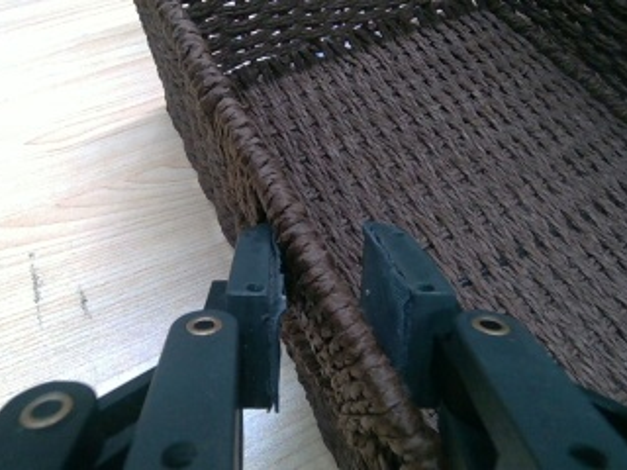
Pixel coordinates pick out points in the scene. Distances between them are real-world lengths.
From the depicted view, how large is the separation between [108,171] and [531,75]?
0.890ft

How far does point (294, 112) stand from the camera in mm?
253

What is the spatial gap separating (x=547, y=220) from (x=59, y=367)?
249mm

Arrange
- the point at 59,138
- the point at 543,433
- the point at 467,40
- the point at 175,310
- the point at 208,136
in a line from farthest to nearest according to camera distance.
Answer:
the point at 467,40, the point at 59,138, the point at 175,310, the point at 208,136, the point at 543,433

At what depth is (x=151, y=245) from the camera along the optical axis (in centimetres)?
21.6

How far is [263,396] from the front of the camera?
7.9 cm

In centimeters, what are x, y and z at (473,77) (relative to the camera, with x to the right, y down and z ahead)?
(10.2, -10.1, 28.1)

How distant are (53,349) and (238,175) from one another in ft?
0.439

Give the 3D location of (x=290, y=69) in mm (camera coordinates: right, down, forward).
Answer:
(-15, -105, 270)

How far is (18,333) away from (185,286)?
0.260ft

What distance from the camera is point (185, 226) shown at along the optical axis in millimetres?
223

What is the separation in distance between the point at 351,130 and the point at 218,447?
22.3 centimetres

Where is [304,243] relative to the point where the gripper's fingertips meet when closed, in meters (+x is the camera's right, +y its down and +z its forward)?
(-0.002, -0.006, -0.023)

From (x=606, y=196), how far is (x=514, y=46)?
4.81 inches

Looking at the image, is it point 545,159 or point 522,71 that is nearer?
point 545,159

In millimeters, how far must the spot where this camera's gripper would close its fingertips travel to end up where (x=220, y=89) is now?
58

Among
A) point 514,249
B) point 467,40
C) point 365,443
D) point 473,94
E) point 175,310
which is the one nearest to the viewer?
point 365,443

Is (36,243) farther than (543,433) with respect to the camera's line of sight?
Yes

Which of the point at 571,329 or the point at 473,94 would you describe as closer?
the point at 571,329

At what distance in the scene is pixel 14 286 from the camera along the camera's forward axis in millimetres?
198

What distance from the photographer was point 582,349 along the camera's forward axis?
19.7 cm

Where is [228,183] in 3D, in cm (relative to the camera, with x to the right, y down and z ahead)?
(-3.2, -1.9, 15.8)

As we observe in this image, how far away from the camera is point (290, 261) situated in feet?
0.309

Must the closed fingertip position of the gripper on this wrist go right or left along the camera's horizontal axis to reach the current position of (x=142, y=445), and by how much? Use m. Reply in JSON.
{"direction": "left", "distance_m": 0.019}

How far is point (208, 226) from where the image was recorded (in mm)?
224

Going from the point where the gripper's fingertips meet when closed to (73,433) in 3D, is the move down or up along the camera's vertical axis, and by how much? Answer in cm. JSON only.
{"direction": "down", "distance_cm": 1.7}

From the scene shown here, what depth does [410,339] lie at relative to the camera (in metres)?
0.078
